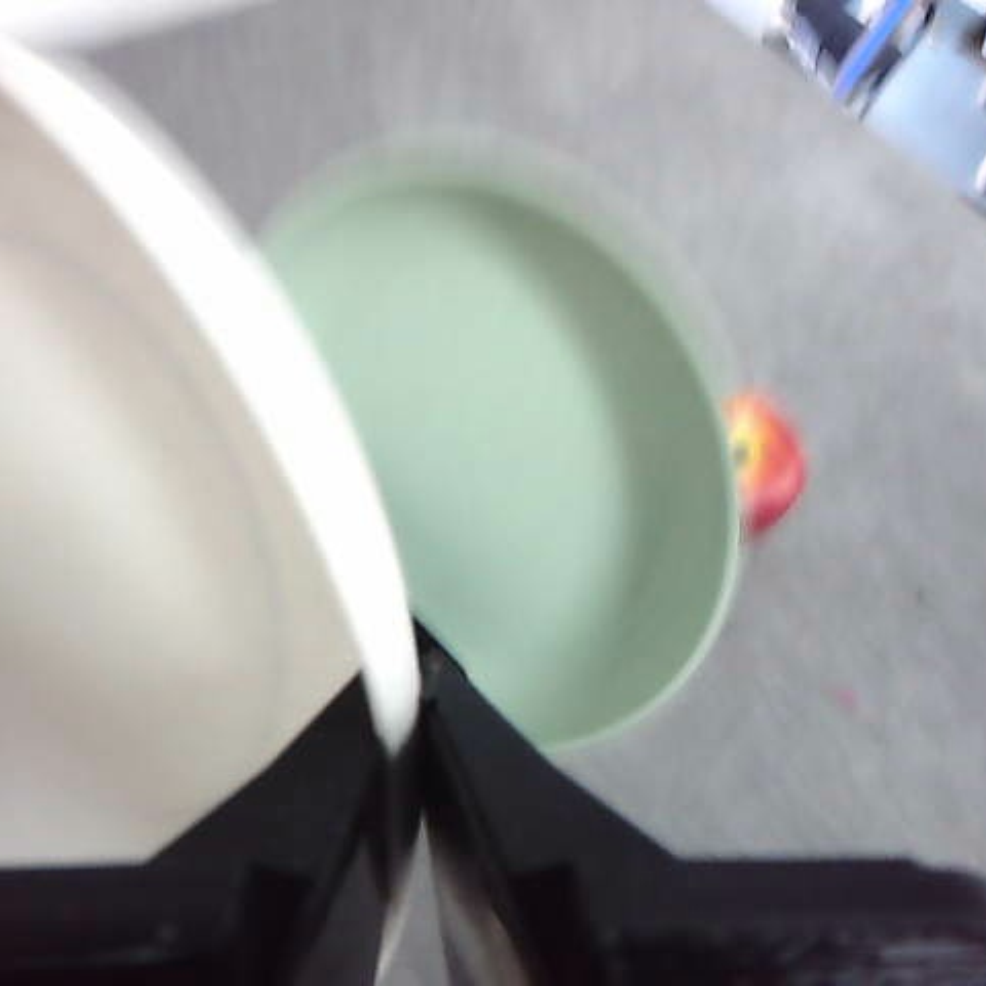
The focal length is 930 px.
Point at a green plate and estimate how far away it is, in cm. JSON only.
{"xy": [496, 327], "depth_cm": 30.2}
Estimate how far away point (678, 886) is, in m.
0.06
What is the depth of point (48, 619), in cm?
16.7
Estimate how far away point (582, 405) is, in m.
0.29
